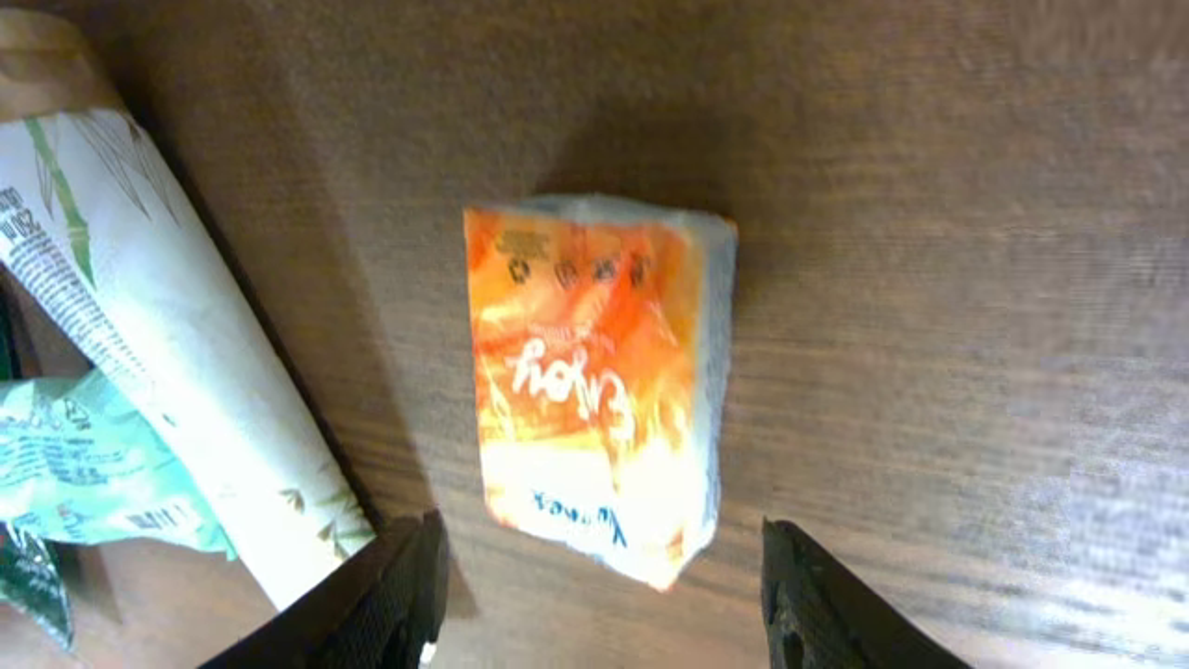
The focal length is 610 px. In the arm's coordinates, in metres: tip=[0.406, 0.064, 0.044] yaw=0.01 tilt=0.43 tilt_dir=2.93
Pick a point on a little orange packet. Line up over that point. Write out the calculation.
Little orange packet: pixel (595, 380)
Going straight down, the gripper lands at: (633, 486)
Gap right in the picture: about -0.009 m
Gap up in the picture: about 0.020 m
Picture right, in the arm's axes = (cos(yaw), sin(yaw)) = (cos(0.01), sin(0.01)) = (1.000, 0.010)
Picture up, in the arm's axes = (-sin(yaw), cos(yaw)) = (-0.010, 1.000)
Move = gap right * picture right + gap up * picture up = -0.009 * (1.000, 0.010) + 0.020 * (-0.010, 1.000) = (-0.009, 0.020) m
Goal = tip + move = (0.406, 0.064) + (-0.009, 0.020) = (0.397, 0.084) m
Length of the move = sqrt((-0.009)^2 + 0.020^2) = 0.022 m
Already lined up (within 0.02 m)? 0.022 >= 0.02, so no
